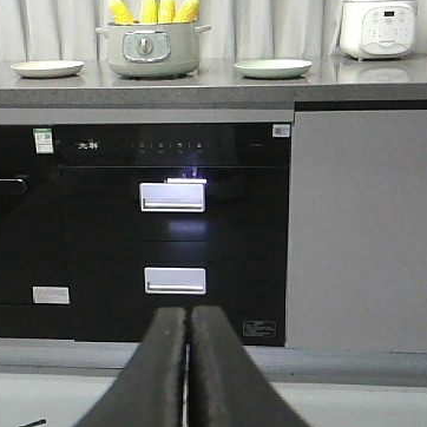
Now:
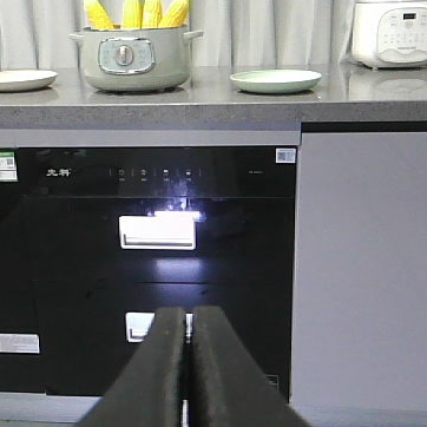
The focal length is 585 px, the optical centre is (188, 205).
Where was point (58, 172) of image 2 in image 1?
[88, 145]
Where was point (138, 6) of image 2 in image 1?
[154, 4]
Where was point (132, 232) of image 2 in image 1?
[151, 197]
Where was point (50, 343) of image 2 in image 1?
[78, 296]
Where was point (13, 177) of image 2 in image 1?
[50, 150]
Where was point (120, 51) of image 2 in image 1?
[142, 42]
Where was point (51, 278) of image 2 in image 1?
[80, 238]
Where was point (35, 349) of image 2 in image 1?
[66, 300]
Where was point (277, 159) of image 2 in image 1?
[274, 134]
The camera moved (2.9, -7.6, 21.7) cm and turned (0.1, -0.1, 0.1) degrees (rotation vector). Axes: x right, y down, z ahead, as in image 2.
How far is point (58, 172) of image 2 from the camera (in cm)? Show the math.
Same point in image 1: (88, 145)
Lens distortion: small
Without the rotation = (88, 145) rotated by (-0.1, 0.1, -0.1) degrees = (89, 146)
Parallax in x = 89 − 58 = 31 px
Pixels from centre = 89 − 188 = -99 px
Depth = (focal length × move right − pixels from centre × move ahead) ÷ parallax = (585 × 2.9 − (-99) × 21.7) ÷ 31 = (1696.5 − (-2148.3)) ÷ 31 = 3844.8 ÷ 31 = 124.0 cm
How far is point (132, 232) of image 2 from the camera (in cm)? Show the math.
Same point in image 1: (151, 197)
Lens distortion: small
Without the rotation = (151, 197) rotated by (-0.1, 0.1, -0.1) degrees = (152, 198)
Parallax in y = 198 − 232 = -34 px
Pixels from centre = 198 − 205 = -7 px
Depth = (focal length × move down − pixels from centre × move ahead) ÷ parallax = (585 × (-7.6) − (-7) × 21.7) ÷ (-34) = (-4446 − (-151.9)) ÷ (-34) = -4294.1 ÷ (-34) = 126.3 cm
